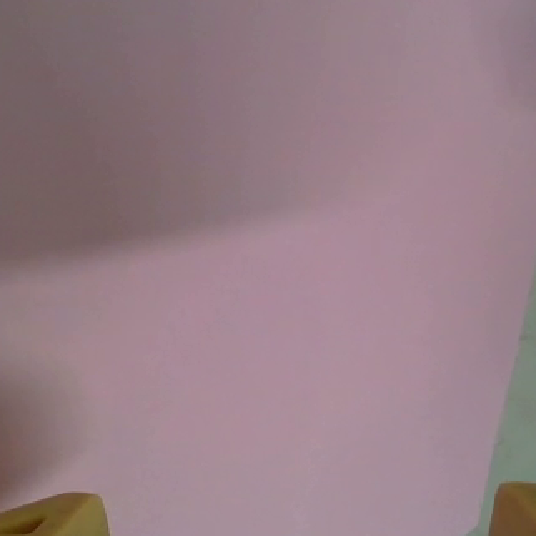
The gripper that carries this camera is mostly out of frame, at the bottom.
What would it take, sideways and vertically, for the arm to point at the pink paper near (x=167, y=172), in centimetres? Left 2.0 centimeters and up 4.2 centimeters
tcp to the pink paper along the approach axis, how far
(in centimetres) 2.9 centimeters
